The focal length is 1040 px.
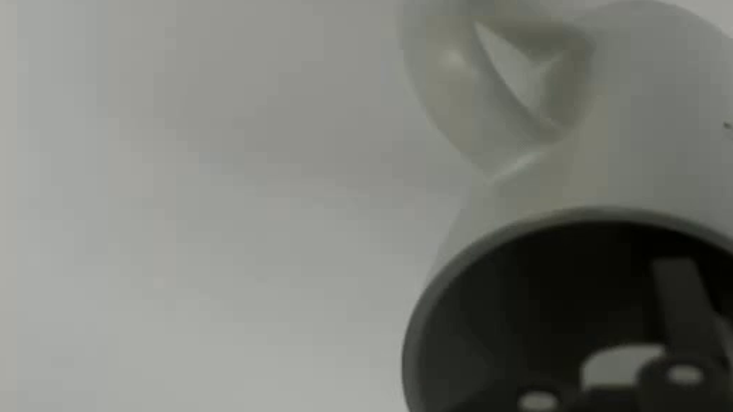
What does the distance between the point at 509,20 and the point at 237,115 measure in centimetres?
9.6

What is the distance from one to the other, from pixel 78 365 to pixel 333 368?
98 millimetres

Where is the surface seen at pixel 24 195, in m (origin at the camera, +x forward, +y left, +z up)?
(0.372, 0.111, 0.003)

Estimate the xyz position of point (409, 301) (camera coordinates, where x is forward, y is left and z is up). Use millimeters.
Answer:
(354, -15, -32)

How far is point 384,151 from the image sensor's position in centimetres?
32.5

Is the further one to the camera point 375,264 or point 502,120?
point 375,264

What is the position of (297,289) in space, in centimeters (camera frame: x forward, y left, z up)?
(36.4, 2.2, -2.8)

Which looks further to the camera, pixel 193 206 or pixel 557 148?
pixel 193 206

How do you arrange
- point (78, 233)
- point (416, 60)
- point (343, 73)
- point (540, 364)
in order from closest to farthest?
point (416, 60) → point (540, 364) → point (343, 73) → point (78, 233)

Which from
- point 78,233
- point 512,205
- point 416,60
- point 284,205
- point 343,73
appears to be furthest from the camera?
point 78,233

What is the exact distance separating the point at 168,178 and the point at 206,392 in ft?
0.304

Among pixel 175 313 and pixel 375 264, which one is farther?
pixel 175 313

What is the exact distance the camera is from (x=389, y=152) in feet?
1.067

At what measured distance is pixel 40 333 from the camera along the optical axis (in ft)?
1.331

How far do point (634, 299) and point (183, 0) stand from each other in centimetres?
15.6

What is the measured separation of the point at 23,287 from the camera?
39.5 cm

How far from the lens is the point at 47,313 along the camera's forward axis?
0.399 m

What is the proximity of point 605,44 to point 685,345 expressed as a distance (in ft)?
0.431

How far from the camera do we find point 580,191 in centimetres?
17.3

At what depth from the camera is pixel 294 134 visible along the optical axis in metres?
0.331

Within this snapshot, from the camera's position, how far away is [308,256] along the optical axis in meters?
0.355

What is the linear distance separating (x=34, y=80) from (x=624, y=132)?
0.708 feet

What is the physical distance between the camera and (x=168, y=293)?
0.380 metres
